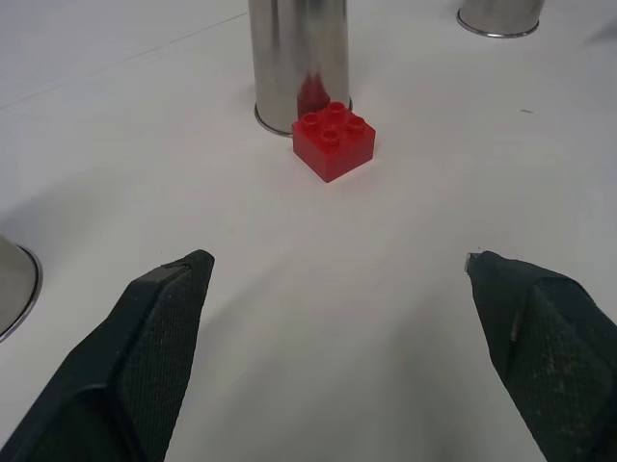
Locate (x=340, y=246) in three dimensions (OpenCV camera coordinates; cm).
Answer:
(1.6, 0.7, 18.8)

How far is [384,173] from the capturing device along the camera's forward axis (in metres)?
0.219

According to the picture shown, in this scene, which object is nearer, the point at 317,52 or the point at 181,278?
the point at 181,278

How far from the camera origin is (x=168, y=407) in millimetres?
72

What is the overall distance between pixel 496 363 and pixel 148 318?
0.243ft

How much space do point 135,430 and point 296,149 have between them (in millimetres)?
189

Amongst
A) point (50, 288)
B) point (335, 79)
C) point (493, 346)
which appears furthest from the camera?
point (335, 79)

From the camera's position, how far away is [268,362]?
14.2cm

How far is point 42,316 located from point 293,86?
0.587ft

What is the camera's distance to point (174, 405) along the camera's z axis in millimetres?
76

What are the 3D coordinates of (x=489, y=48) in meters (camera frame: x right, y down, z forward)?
(0.143, -0.146, 0.298)

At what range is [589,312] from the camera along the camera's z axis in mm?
65

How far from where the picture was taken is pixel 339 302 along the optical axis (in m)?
0.163

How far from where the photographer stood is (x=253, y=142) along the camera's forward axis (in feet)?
0.791

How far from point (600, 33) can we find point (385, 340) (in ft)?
1.081

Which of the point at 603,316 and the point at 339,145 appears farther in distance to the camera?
the point at 339,145

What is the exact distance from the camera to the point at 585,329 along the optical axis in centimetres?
6.2

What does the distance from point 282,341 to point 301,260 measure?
4.5 centimetres

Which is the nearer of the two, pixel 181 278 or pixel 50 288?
pixel 181 278

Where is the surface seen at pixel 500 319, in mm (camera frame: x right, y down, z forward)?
(42, 19, 83)

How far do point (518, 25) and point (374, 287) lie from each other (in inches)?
10.68

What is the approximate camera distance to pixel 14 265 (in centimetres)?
17.5

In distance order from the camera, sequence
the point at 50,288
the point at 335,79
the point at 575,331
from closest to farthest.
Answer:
the point at 575,331
the point at 50,288
the point at 335,79
